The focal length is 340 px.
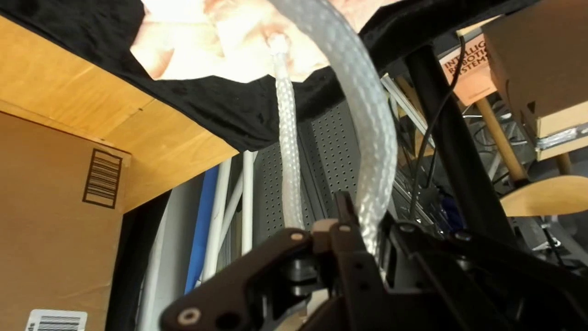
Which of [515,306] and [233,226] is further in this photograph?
[233,226]

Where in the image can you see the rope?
(375, 123)

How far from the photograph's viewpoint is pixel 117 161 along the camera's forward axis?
0.47 meters

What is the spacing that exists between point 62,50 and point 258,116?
0.21 meters

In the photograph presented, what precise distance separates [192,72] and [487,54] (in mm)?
809

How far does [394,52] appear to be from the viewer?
1.094 feet

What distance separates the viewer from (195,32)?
28.4 cm

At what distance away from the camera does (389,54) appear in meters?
0.34

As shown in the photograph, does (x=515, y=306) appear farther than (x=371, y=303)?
Yes

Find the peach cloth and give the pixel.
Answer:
[192,46]

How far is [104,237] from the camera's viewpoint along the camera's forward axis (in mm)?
411

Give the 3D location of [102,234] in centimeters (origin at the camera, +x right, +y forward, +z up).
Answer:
(-23.4, 41.0, -8.1)

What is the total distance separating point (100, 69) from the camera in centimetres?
34.8

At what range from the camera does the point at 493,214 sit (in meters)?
0.24

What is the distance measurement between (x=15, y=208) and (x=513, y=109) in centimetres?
91.3

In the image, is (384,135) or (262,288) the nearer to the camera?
(262,288)

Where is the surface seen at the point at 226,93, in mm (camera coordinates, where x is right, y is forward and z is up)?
(-79, 388, 86)

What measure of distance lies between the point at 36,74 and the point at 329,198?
0.85m

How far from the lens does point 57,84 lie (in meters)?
0.36
